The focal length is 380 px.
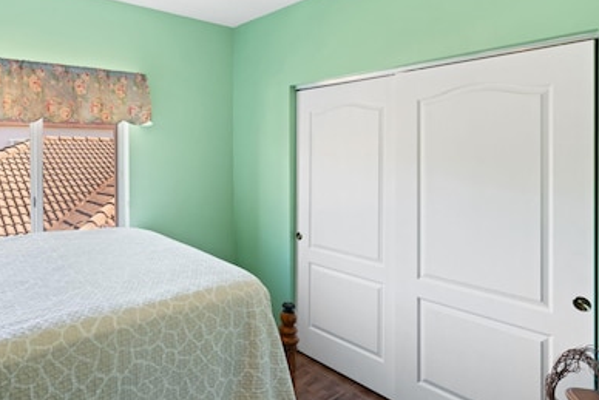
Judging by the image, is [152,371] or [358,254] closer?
[152,371]

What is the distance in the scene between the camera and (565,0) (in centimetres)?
172

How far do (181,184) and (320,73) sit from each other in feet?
4.61

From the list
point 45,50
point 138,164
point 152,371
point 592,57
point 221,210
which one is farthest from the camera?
point 221,210

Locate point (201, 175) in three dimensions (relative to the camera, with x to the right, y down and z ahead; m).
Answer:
(-0.86, -0.22, 3.12)

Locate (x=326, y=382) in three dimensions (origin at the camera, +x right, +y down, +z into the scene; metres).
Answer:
(0.13, 1.16, 2.65)

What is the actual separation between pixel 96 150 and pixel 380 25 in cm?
218

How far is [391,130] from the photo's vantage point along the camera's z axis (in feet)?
7.62

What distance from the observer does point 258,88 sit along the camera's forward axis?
303 cm

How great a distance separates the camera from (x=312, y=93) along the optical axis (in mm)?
2727

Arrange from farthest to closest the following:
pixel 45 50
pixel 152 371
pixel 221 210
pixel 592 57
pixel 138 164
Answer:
1. pixel 221 210
2. pixel 138 164
3. pixel 45 50
4. pixel 592 57
5. pixel 152 371

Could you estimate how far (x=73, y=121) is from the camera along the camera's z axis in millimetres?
2367

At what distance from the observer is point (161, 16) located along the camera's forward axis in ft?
8.96

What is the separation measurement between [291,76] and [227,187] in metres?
1.13

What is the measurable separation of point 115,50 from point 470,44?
2278 millimetres

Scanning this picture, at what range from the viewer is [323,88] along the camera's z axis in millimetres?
2659

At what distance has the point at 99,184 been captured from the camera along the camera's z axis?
2.72 meters

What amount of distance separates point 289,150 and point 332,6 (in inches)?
40.8

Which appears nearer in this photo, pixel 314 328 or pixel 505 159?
pixel 505 159

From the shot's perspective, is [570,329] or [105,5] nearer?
[570,329]

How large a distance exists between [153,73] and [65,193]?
113cm

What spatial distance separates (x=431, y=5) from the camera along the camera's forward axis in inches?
81.6

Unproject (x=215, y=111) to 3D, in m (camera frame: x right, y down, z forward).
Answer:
(-0.75, -0.78, 3.15)
